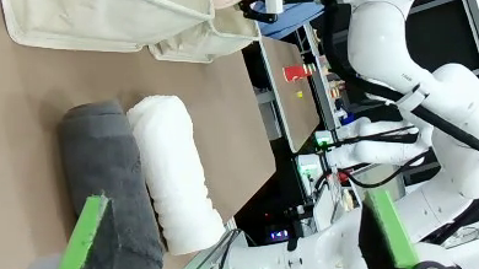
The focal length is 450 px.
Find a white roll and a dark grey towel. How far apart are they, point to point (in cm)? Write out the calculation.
White roll: pixel (190, 221), depth ≈ 54.3 cm
Dark grey towel: pixel (101, 159), depth ≈ 40.6 cm
Difference across the image ≈ 12.6 cm
Depth difference = 54.3 - 40.6 = 13.7 cm
Total distance = √(difference across the image² + depth difference²) = √(12.6² + 13.7²) = 18.6 cm
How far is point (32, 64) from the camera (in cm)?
43.5
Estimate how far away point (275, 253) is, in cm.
103.4
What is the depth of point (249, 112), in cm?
115.9
